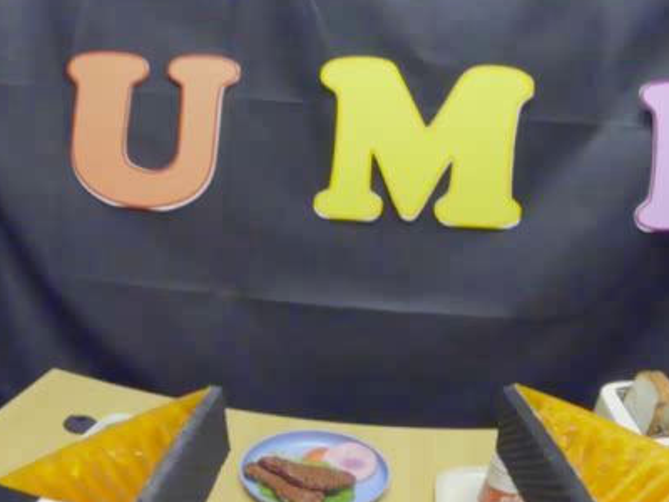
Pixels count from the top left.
Question: Report the depth value at the cup at [495, 494]. Use cm. Digits only.
Answer: 58

Question: Which has the larger depth value, the point at [348, 389] or the point at [102, 501]?
Answer: point at [348, 389]

Question: dist the cup at [495, 494] to the point at [348, 389] (cm)? Digits only.
Answer: 45

Question: Say the depth of the point at [219, 104]. Use cm. Digits only.
Answer: 89

